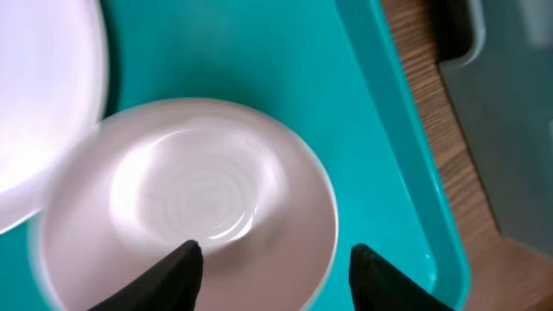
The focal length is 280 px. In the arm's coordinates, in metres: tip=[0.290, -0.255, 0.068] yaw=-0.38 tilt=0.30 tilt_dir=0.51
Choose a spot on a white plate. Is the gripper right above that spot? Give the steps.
White plate: pixel (53, 42)
Going straight down, the gripper lands at: (254, 192)
Offset right in the picture ≈ -0.089 m
Offset up in the picture ≈ 0.075 m
Picture right, in the arm's axes = (cos(yaw), sin(yaw)) = (cos(-0.38), sin(-0.38)) = (0.929, -0.371)
Picture up, in the arm's axes = (-sin(yaw), cos(yaw)) = (0.371, 0.929)
Move = offset right × picture right + offset up × picture up = -0.089 × (0.929, -0.371) + 0.075 × (0.371, 0.929) = (-0.055, 0.103) m
Goal = tip + move = (0.290, -0.255) + (-0.055, 0.103) = (0.235, -0.152) m
Distance to move = √((-0.055)² + 0.103²) = 0.117 m
Lined up (within 0.02 m)? 0.117 ≥ 0.02, so no
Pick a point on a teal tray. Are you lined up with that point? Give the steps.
Teal tray: pixel (295, 57)
Going straight down, the gripper lands at: (254, 192)
Offset right in the picture ≈ 0.024 m
Offset up in the picture ≈ 0.073 m
Picture right, in the arm's axes = (cos(yaw), sin(yaw)) = (cos(-0.38), sin(-0.38)) = (0.929, -0.371)
Picture up, in the arm's axes = (-sin(yaw), cos(yaw)) = (0.371, 0.929)
Move = offset right × picture right + offset up × picture up = 0.024 × (0.929, -0.371) + 0.073 × (0.371, 0.929) = (0.049, 0.059) m
Goal = tip + move = (0.290, -0.255) + (0.049, 0.059) = (0.339, -0.196) m
Distance to move = √(0.049² + 0.059²) = 0.077 m
Lined up (within 0.02 m)? 0.077 ≥ 0.02, so no
